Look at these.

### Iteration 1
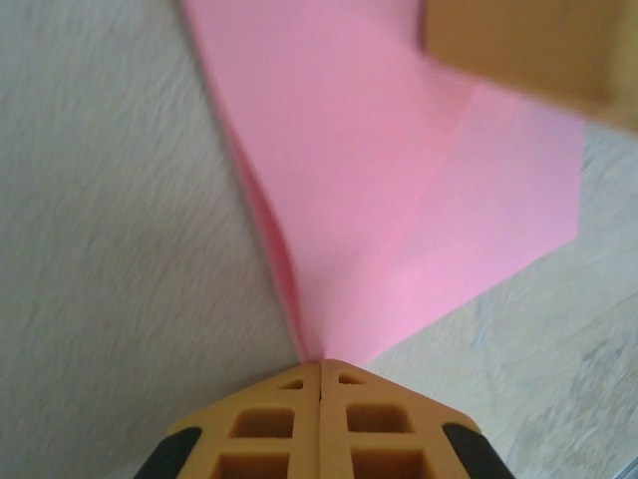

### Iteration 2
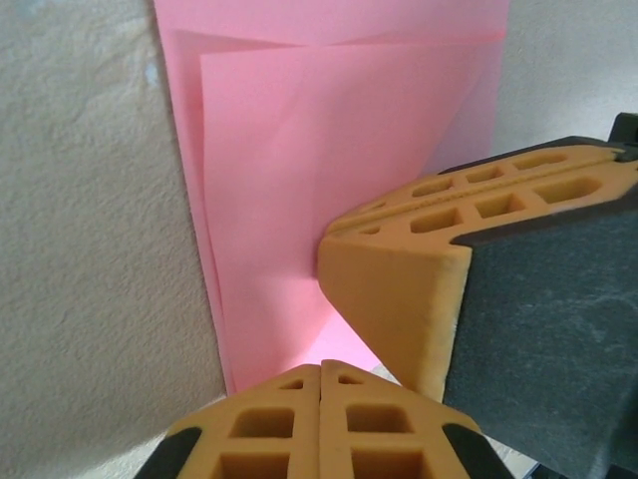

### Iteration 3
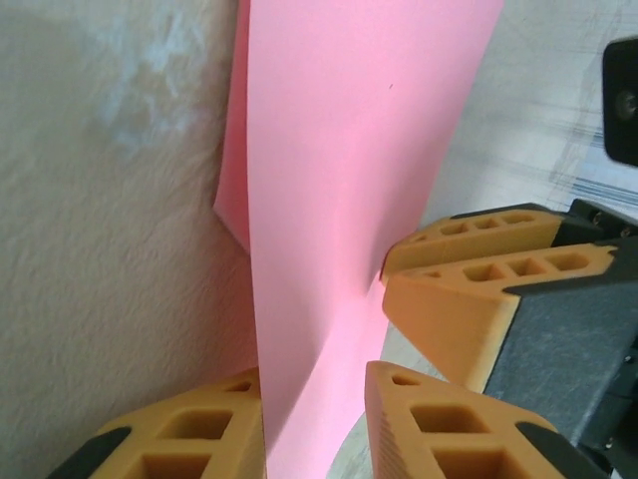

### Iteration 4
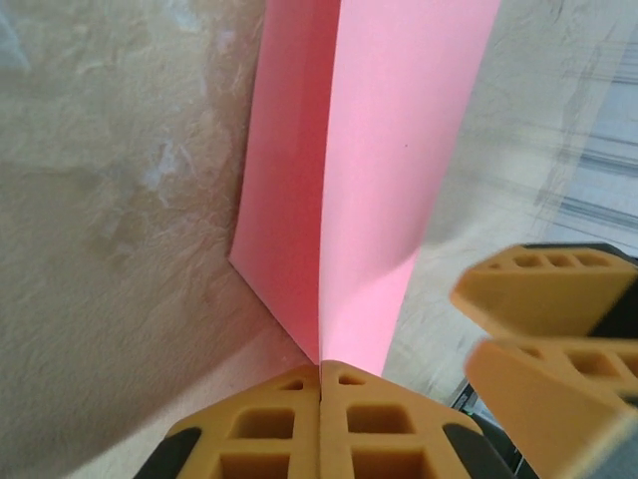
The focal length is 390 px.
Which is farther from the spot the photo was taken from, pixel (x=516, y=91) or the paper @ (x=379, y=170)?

Pixel (x=516, y=91)

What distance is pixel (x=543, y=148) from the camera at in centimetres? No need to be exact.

31 centimetres

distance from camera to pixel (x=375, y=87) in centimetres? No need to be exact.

10 centimetres

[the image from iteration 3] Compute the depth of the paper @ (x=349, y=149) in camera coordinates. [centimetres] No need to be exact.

10 centimetres

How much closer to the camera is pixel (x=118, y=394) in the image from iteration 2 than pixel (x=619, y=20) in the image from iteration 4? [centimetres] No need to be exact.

28 centimetres

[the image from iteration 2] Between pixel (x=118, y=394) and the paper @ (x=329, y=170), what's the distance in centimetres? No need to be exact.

7 centimetres

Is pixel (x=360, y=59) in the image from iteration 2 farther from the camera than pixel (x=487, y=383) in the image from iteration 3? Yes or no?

No

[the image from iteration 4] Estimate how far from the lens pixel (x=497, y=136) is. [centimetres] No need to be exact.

20 centimetres

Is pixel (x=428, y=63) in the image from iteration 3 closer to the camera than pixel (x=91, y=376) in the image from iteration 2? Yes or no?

No

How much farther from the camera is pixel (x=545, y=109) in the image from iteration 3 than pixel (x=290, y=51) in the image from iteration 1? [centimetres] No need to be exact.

18 centimetres

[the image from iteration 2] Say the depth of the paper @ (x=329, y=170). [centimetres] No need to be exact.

9 centimetres

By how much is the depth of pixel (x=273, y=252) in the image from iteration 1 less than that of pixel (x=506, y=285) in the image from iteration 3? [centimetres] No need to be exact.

3 centimetres

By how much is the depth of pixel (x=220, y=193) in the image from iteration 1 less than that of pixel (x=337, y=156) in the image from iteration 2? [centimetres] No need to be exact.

2 centimetres

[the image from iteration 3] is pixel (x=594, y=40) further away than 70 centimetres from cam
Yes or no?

No

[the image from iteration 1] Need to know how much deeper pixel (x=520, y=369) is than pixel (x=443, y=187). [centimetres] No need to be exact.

5 centimetres

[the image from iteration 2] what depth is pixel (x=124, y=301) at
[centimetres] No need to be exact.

7 centimetres

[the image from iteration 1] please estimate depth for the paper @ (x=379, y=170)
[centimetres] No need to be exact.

8 centimetres

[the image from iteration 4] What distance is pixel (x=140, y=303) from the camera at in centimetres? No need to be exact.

7 centimetres

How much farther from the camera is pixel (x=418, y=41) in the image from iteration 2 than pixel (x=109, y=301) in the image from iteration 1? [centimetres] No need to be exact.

3 centimetres

